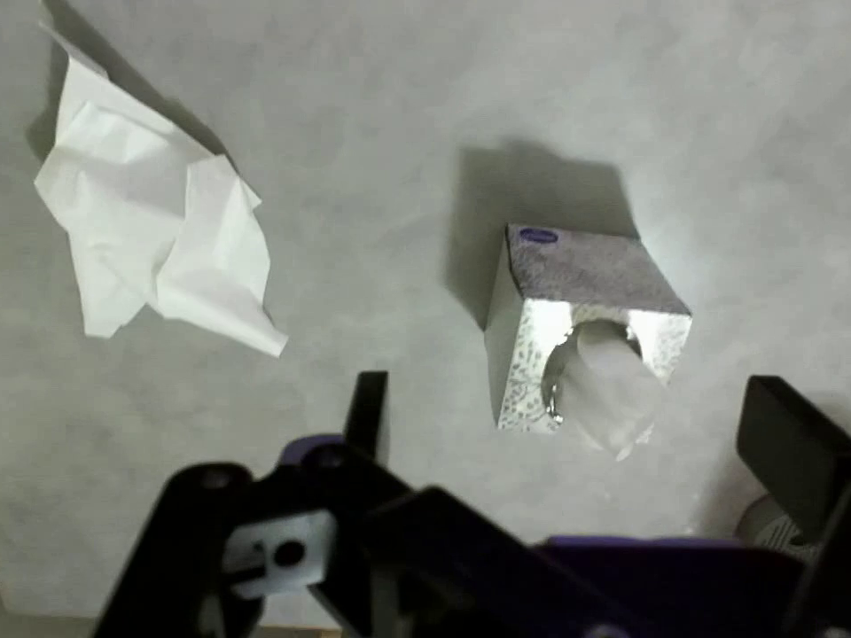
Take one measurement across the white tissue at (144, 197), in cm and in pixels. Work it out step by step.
True size ≈ 14.5 cm
Opposite edges: (53, 215), (241, 179)
Apparent size = √((241 − 53)² + (215 − 179)²) = 191 px
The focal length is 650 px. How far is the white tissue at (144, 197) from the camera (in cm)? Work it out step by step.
Distance from the camera = focal length × true size ÷ apparent size = 650 × 14.5 ÷ 191 = 49.3 cm
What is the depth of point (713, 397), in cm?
62.1
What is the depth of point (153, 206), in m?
0.50
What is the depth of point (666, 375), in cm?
45.0
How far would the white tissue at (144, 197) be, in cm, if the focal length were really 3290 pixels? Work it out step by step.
Distance from the camera = focal length × true size ÷ apparent size = 3290 × 14.5 ÷ 191 = 249.8 cm
